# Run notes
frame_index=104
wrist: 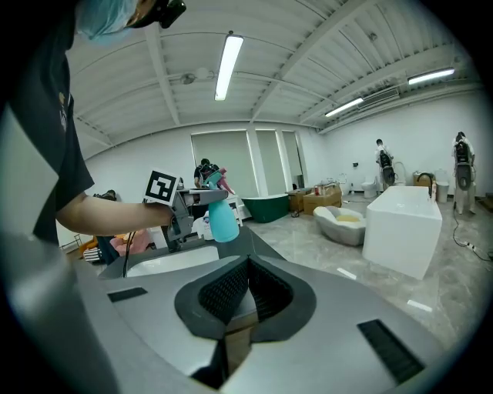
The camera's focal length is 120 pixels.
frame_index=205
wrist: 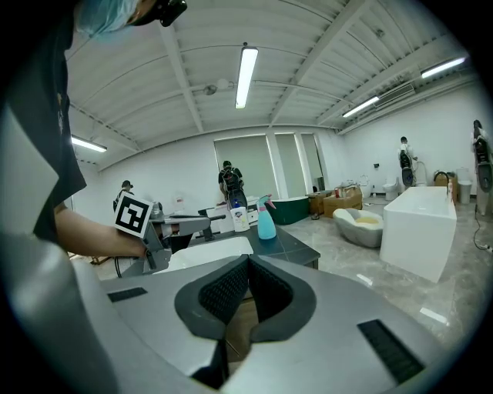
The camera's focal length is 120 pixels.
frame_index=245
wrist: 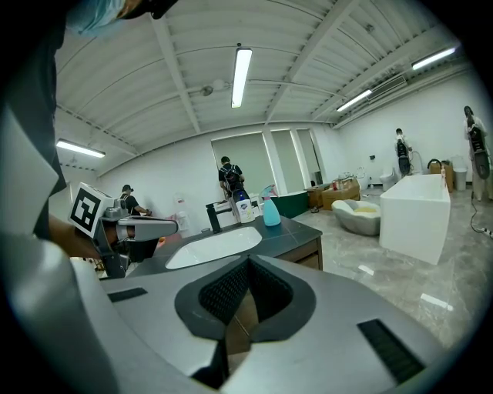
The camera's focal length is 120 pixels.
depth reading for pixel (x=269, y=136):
324 cm
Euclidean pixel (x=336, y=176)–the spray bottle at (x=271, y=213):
452 cm
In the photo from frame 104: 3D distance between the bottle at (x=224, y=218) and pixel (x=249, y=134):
333 cm
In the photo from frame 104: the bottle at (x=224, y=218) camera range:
32 cm
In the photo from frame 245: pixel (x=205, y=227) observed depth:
295 cm
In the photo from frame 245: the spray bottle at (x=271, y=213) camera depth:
56 cm
